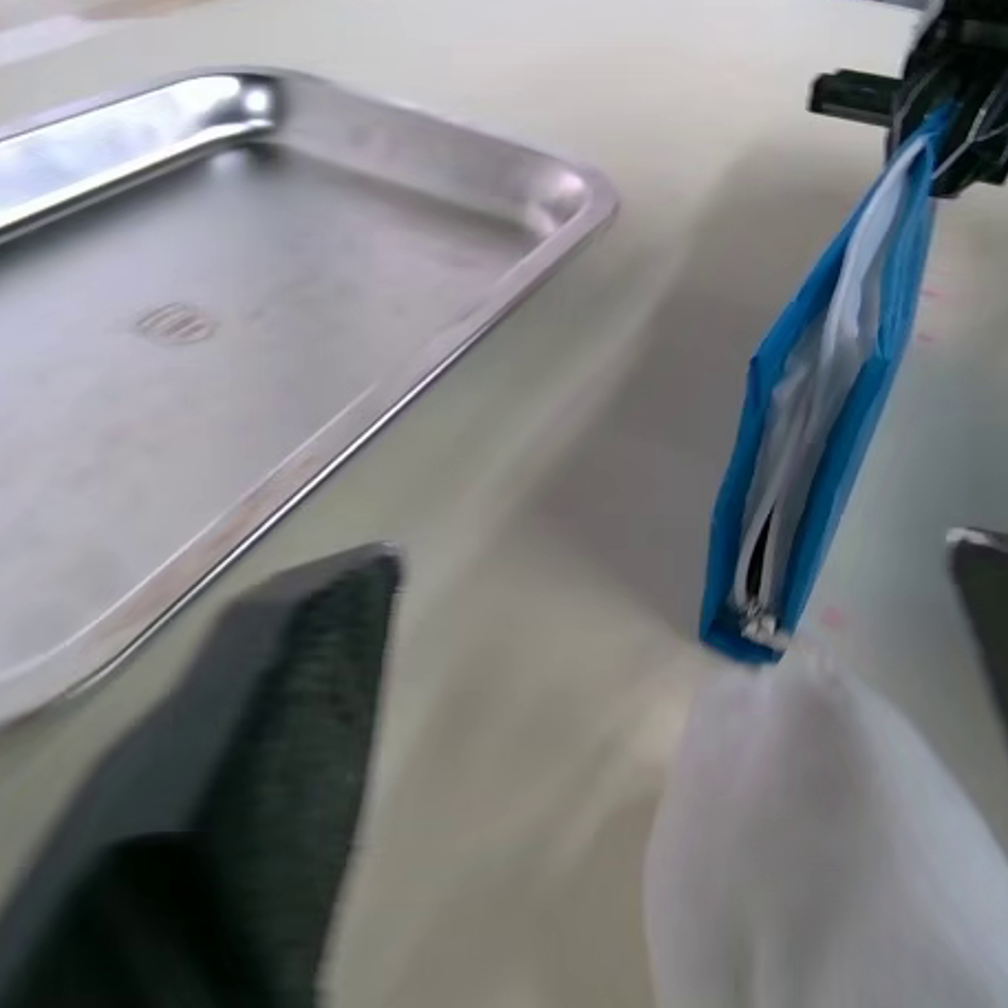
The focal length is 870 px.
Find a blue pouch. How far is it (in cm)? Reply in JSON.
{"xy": [826, 362], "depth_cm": 17.8}
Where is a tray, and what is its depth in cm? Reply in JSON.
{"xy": [248, 259], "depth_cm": 31.2}
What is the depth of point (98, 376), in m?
0.258
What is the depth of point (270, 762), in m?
0.064
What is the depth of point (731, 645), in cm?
19.8
